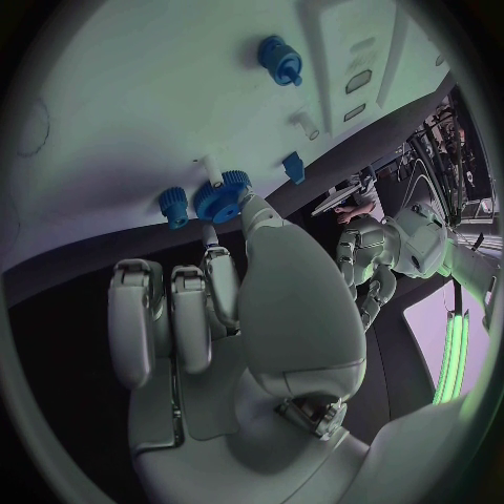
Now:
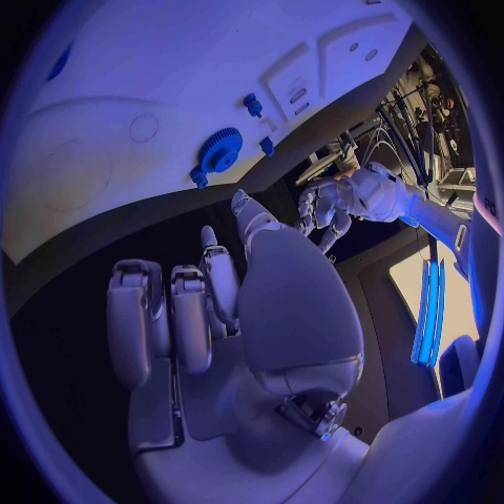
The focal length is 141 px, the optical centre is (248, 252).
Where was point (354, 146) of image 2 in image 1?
[374, 179]
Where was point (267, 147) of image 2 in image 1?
[293, 169]
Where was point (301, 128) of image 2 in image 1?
[339, 149]
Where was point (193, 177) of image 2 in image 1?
[163, 209]
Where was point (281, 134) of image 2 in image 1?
[317, 152]
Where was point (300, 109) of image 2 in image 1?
[352, 113]
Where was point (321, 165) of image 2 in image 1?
[339, 197]
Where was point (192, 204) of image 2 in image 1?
[184, 236]
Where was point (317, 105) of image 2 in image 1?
[369, 116]
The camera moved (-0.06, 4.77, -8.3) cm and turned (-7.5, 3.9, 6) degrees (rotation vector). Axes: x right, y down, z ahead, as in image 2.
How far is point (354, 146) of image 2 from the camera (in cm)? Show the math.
Match in image 1: (374, 179)
Lens distortion: too large to triangulate
Depth by eye ≈ 94.2 cm
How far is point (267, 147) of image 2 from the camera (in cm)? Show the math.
Match in image 1: (293, 169)
Lens distortion: too large to triangulate
Depth by eye ≈ 20.6 cm
